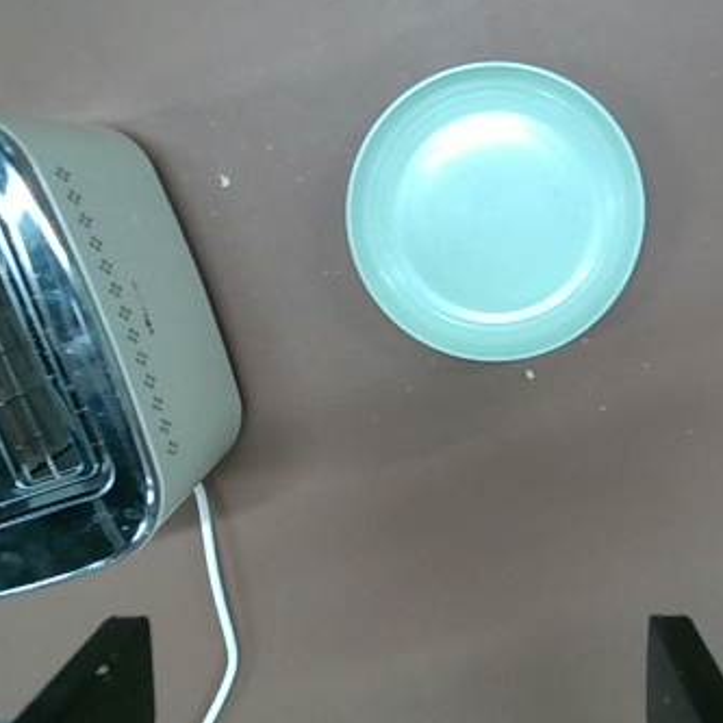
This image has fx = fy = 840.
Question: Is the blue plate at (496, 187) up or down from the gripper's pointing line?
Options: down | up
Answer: up

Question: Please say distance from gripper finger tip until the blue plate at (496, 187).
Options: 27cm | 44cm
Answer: 44cm

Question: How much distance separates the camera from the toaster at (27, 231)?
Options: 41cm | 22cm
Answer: 41cm

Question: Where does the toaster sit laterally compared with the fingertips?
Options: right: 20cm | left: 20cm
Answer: left: 20cm

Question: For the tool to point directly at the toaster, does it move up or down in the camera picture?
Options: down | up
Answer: up

